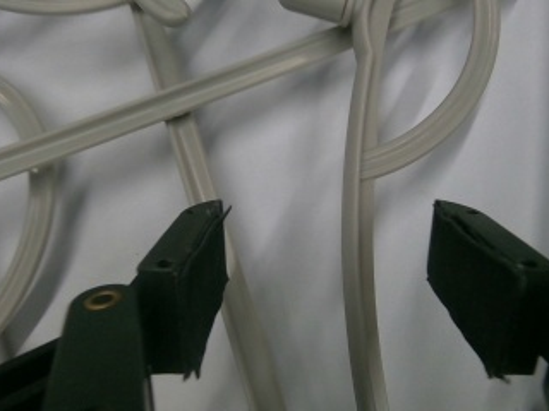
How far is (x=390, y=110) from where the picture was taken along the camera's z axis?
15.5cm

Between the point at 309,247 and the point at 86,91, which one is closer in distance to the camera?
the point at 309,247

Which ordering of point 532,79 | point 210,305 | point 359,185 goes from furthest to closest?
point 532,79 → point 359,185 → point 210,305

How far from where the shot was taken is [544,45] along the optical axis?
0.157 meters

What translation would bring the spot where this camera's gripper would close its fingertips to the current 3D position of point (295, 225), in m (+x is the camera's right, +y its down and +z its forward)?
(-0.006, 0.000, 0.031)

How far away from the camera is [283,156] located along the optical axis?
0.152 meters

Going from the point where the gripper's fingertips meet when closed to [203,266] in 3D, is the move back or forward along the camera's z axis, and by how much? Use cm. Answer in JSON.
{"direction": "back", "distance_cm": 3.4}

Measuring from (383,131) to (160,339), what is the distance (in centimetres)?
12.0

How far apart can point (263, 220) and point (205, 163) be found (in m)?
0.031

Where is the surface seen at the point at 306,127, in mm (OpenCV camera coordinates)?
(13, -33, 155)

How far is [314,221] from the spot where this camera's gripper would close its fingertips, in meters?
0.031

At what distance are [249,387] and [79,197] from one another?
0.327 ft

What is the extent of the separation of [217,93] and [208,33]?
4.5 centimetres

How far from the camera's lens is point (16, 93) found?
0.522ft

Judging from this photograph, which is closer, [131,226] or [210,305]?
[210,305]

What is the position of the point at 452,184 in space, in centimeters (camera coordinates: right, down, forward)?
(7.0, -0.8, 14.4)

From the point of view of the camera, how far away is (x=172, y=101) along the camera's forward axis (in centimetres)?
14.2

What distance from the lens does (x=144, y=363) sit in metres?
0.055

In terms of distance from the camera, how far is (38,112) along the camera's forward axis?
0.166 metres

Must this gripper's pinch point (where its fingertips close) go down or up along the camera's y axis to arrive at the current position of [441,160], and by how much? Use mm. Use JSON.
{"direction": "up", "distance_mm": 26}

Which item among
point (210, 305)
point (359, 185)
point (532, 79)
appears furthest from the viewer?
point (532, 79)

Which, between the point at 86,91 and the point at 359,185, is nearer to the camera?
the point at 359,185

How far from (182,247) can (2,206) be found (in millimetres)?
121

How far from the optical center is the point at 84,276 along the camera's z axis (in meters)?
0.144

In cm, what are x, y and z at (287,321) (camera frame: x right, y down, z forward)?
(0.5, 4.2, 13.4)

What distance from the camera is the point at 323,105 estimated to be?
0.157m

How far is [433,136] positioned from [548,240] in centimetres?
5.9
